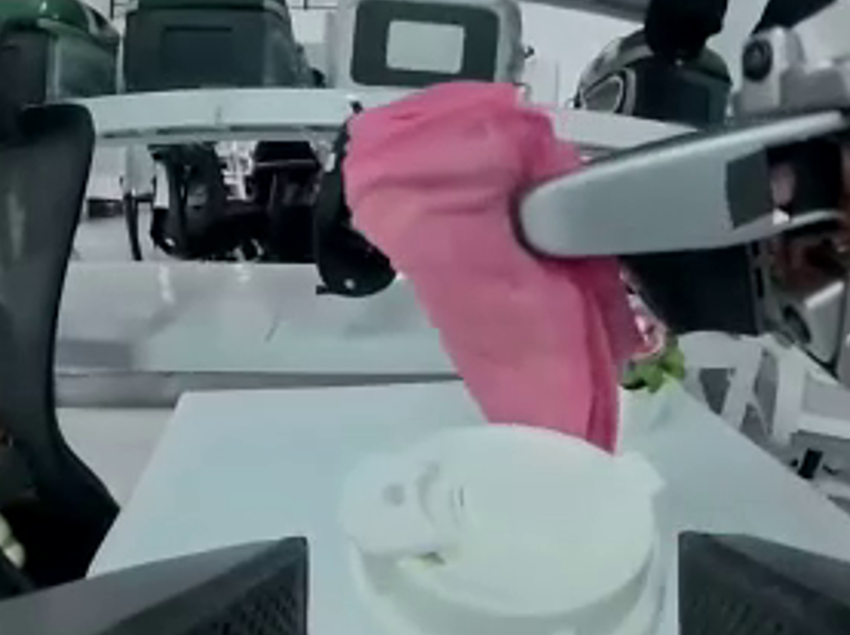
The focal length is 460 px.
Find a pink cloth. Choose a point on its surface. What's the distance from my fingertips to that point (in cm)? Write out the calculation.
Where the fingertips would meet: at (529, 536), depth ~ 11.0 cm
Pink cloth: at (538, 335), depth ~ 15.6 cm
Forward = object depth - fingertip depth = 15.6 - 11.0 = 4.6 cm
Right of the fingertips ~ 0.6 cm
Down from the fingertips ~ -4.9 cm
Total distance = sqrt(forward**2 + right**2 + down**2) = sqrt(4.6**2 + 0.6**2 + (-4.9)**2) = 6.7 cm
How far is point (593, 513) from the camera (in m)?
0.11
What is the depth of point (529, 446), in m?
0.14
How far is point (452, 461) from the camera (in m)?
0.13
